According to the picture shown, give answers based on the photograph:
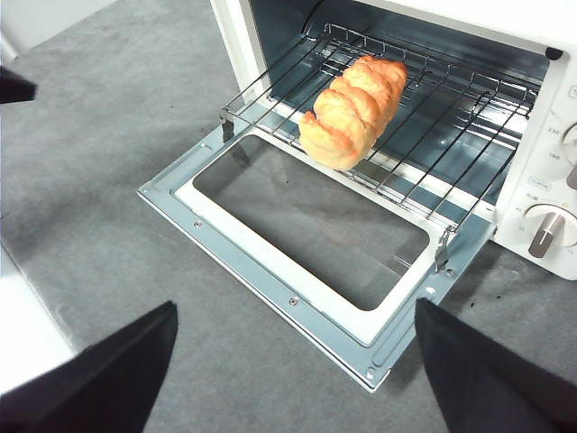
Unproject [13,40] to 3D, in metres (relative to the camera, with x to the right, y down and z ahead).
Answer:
(-0.482, -0.300, 0.692)

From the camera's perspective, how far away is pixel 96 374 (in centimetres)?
8.1

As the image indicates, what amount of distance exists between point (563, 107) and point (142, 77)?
552mm

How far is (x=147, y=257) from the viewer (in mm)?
414

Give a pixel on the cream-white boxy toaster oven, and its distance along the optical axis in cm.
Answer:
(541, 118), 22.9 cm

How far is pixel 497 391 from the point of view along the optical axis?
0.08 m

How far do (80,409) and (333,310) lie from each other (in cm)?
24.9

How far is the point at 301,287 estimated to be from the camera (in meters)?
0.33

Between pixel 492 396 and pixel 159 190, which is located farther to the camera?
pixel 159 190

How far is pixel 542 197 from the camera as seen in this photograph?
0.27m

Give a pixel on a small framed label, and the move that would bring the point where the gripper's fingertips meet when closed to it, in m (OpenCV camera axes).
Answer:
[540,183], offset (0.155, -0.050, 0.137)

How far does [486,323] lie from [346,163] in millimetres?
169

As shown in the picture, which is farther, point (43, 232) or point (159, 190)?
point (43, 232)

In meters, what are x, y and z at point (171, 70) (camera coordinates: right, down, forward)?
(-0.182, -0.212, 0.599)

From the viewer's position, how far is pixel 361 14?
419 millimetres

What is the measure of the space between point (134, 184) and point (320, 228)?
0.23m

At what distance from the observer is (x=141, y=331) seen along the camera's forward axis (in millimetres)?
100

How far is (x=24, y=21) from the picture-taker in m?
0.69

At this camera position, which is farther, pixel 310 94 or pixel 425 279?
pixel 310 94
